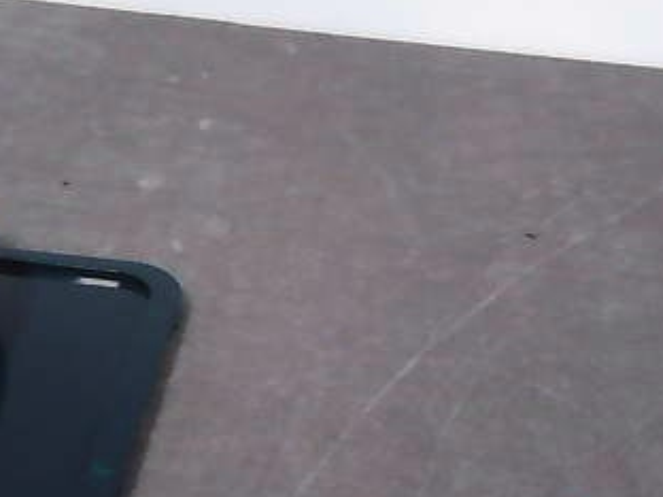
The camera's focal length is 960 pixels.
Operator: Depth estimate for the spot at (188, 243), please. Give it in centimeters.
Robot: 42.0 cm
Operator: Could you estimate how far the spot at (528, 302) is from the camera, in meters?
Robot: 0.408 m
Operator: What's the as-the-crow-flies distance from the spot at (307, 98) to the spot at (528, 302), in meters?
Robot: 0.232 m
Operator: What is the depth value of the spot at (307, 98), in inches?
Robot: 23.1 in
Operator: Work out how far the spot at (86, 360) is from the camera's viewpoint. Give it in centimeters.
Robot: 33.4 cm
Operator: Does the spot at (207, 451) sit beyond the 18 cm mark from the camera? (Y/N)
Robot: Y
